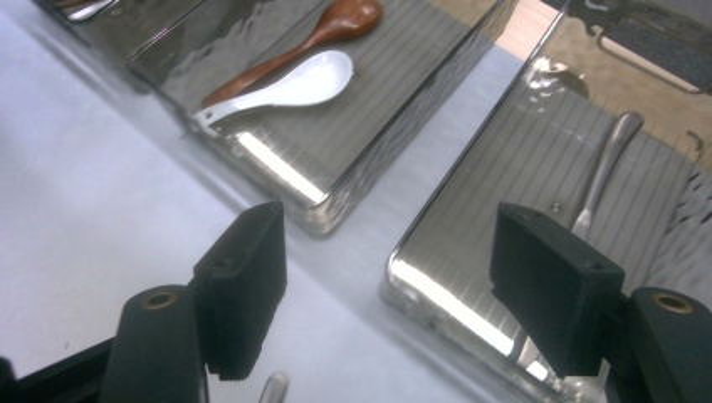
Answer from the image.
The surface at 481,262 appears at a camera distance of 256 mm.
The depth of the surface at 602,69 is 296 mm.
The scene depth at the surface at 378,173 is 263 mm.
Measured from the camera, the farther of the surface at 556,130 and the surface at 444,71 is the surface at 556,130.
The distance from the camera to the surface at 86,190 is 271 mm.
In camera coordinates, the surface at 588,98 has a depth of 304 mm.
In the real scene, the surface at 556,130 and the surface at 378,173 are separated by 153 mm, point to point.
